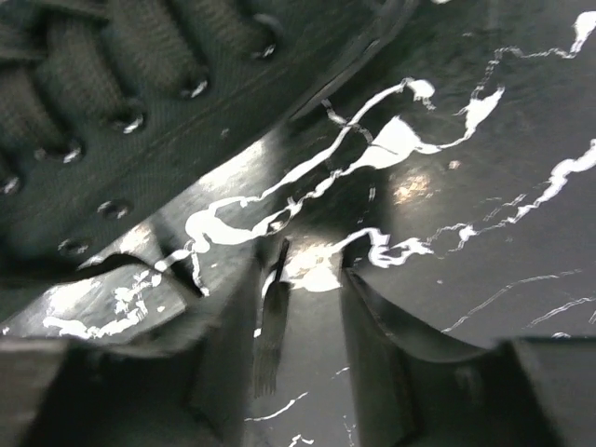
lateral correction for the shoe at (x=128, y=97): Left
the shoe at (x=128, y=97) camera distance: 7 cm
